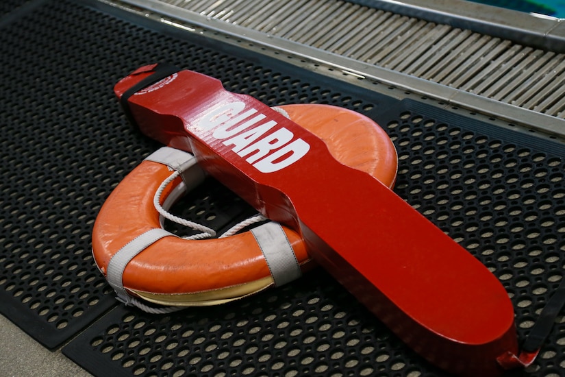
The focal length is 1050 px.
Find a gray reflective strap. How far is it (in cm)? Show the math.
Position in the image: (128, 256)
Edge pixels: (111, 285), (156, 227)
Span in the image = sqrt((156 - 111)^2 + (285 - 227)^2) = 73 px
Real span: about 13.1 cm
Depth = focal length * real span / span in the image = 1050 * 13.1 / 73 = 188.4 cm
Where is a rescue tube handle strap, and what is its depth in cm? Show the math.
Position in the image: (144, 83)
Edge pixels: (123, 109), (169, 64)
Span in the image = sqrt((169 - 123)^2 + (109 - 64)^2) = 64 px
Real span: about 13.9 cm
Depth = focal length * real span / span in the image = 1050 * 13.9 / 64 = 228.0 cm
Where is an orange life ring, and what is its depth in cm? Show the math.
Position in the image: (228, 256)
Edge pixels: (105, 275), (390, 143)
Span in the image = sqrt((390 - 105)^2 + (275 - 143)^2) = 314 px
Real span: about 56.1 cm
Depth = focal length * real span / span in the image = 1050 * 56.1 / 314 = 187.6 cm
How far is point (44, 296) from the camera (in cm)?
198.8
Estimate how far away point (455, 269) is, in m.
1.678
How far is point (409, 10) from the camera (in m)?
2.497
